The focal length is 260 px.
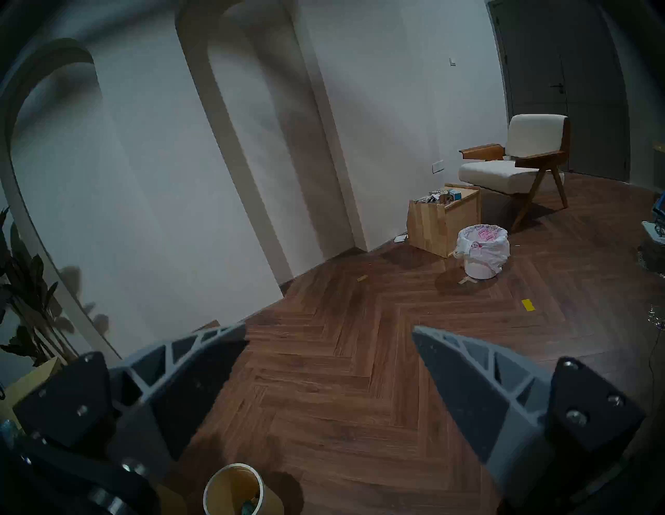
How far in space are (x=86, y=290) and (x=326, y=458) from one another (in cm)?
175.5

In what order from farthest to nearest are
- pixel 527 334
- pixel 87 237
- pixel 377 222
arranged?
pixel 377 222
pixel 87 237
pixel 527 334

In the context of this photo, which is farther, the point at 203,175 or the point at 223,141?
the point at 223,141

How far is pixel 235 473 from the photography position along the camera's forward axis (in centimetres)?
71.0

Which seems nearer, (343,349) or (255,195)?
(343,349)

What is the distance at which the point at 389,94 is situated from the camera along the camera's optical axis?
180.5cm

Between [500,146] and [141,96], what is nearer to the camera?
[141,96]

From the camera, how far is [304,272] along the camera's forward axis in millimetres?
2111

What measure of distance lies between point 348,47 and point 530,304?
1954 mm

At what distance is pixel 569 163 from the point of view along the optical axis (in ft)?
7.974

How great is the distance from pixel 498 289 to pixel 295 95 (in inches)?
71.50

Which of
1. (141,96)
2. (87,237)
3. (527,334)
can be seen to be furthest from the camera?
(87,237)

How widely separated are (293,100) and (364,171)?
2.375 ft

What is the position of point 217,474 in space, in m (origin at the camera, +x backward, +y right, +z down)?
(-0.678, -0.351, 0.681)

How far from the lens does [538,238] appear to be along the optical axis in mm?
1601

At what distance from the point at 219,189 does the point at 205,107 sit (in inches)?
21.60

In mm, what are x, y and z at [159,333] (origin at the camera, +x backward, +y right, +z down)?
(-1710, -1235, 549)

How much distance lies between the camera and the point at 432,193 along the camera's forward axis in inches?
70.39

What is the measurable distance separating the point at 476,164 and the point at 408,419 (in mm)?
2065

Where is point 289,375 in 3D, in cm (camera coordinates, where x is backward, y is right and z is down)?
(-124.1, -20.0, 59.4)

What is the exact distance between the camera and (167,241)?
157.7 cm

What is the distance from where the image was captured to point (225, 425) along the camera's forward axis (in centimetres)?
107.2

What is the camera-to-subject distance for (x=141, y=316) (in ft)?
5.325
